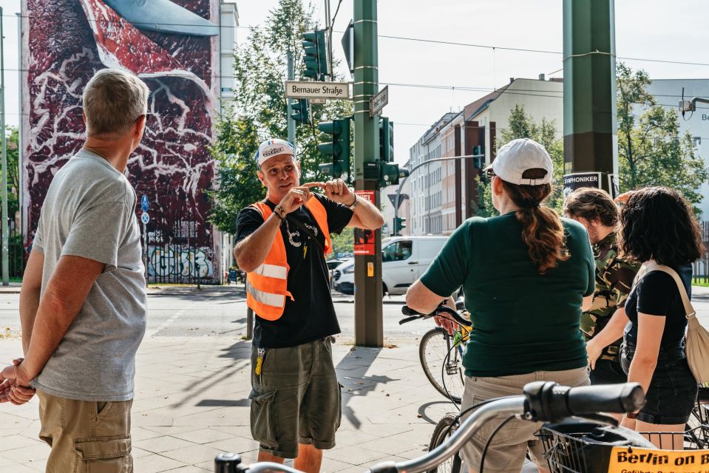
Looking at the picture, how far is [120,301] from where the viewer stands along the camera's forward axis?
2.39 metres

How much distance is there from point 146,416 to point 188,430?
0.70 metres

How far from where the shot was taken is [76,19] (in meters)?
37.5

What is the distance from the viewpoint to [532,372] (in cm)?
257

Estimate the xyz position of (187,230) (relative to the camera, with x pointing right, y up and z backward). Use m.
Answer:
(-8.57, 0.32, -36.91)

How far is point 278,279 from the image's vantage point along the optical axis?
3504mm

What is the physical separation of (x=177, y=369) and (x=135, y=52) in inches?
1294

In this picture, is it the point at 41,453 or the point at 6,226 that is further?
the point at 6,226

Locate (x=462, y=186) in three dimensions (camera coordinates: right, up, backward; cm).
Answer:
(1095, 506, -7300)

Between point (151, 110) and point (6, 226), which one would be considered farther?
point (151, 110)

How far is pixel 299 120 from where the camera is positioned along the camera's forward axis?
13031 millimetres

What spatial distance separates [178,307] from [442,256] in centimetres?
1693

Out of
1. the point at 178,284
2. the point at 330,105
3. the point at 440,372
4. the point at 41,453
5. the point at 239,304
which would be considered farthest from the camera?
the point at 178,284

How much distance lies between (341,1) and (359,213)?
8.04m

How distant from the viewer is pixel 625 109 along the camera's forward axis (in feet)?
105

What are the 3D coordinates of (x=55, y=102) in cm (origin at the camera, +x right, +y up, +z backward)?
(-1550, 696, -3734)

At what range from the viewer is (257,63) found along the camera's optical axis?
2669 centimetres

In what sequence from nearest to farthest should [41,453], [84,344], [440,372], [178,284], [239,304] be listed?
1. [84,344]
2. [41,453]
3. [440,372]
4. [239,304]
5. [178,284]

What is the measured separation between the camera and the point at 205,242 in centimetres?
3675

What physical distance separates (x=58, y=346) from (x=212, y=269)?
35087 mm

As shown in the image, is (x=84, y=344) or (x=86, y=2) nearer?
(x=84, y=344)

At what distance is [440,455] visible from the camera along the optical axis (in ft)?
4.85

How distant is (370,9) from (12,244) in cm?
3113
